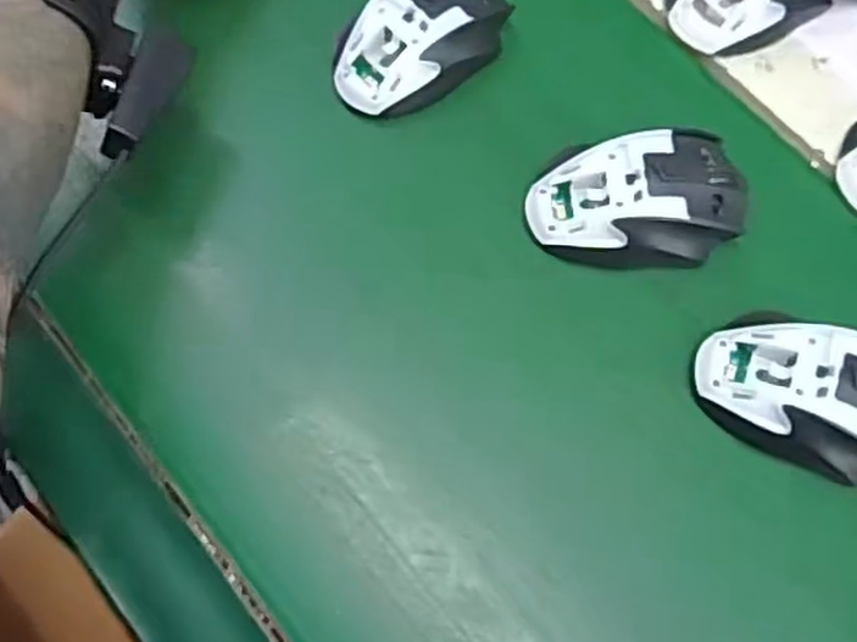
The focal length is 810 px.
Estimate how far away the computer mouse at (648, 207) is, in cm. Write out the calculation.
Edge pixels: (524, 198), (747, 198)
Physical size ≈ 12.3 cm
Apparent size = 747 − 524 = 223 px
Distance from the camera = focal length × physical size / apparent size = 810 × 12.3 / 223 = 44.7 cm
